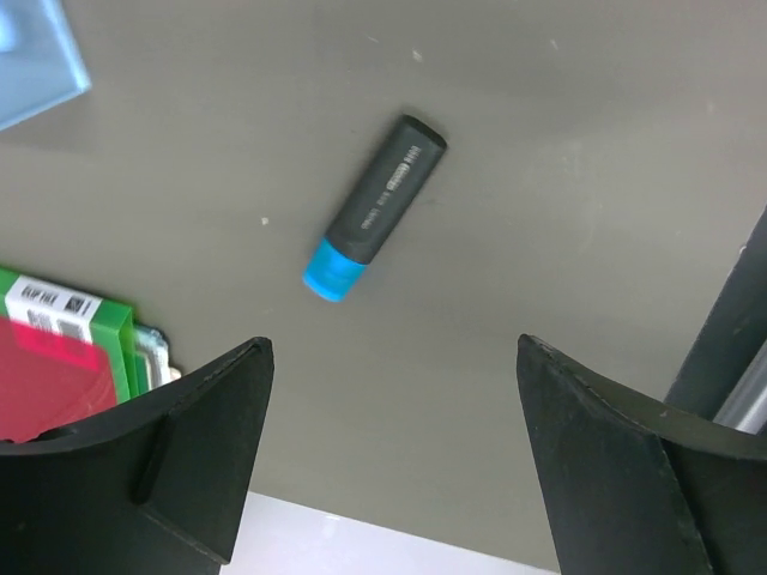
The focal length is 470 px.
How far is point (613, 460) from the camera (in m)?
0.08
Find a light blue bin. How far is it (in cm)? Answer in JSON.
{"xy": [43, 72], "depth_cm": 20.9}
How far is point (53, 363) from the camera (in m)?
0.35
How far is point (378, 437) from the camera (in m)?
0.35
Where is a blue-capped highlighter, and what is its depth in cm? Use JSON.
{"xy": [405, 161], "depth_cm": 19.8}
